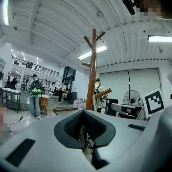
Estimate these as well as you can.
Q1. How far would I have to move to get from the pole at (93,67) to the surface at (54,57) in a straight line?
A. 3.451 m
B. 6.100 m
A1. A

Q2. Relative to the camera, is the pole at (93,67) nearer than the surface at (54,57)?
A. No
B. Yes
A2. B

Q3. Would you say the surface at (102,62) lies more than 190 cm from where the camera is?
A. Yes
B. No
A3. A

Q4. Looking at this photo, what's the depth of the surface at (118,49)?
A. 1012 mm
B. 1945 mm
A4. B

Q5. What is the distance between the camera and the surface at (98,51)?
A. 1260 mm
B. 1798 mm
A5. B

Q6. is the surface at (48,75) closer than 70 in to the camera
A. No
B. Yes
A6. A

